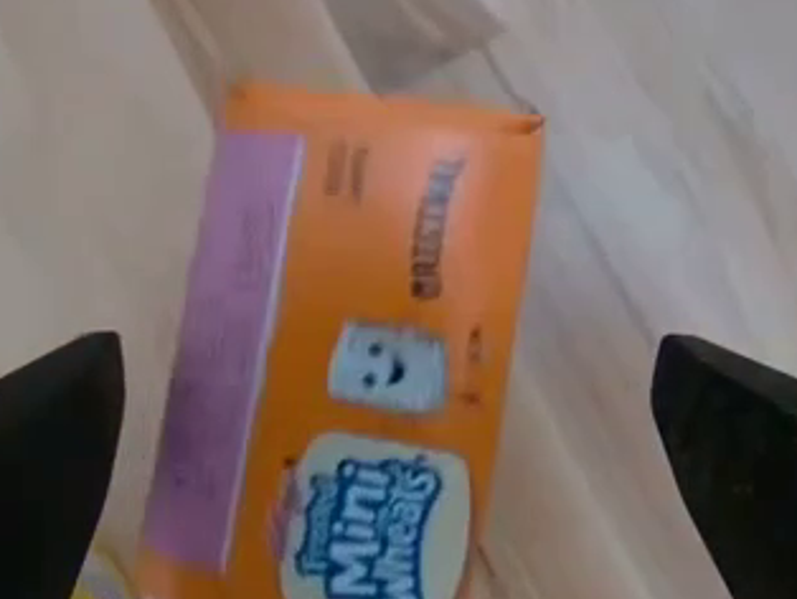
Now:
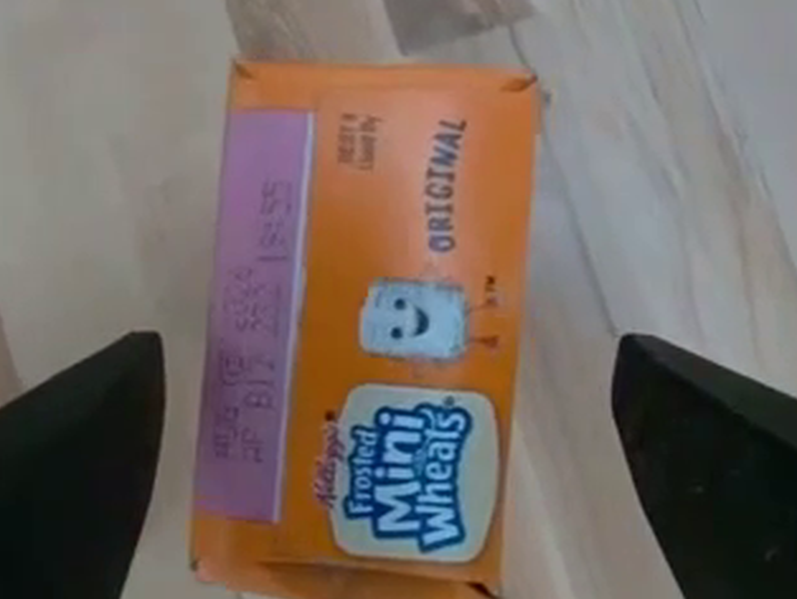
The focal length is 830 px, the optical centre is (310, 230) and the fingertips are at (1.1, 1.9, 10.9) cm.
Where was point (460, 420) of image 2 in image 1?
[429, 481]
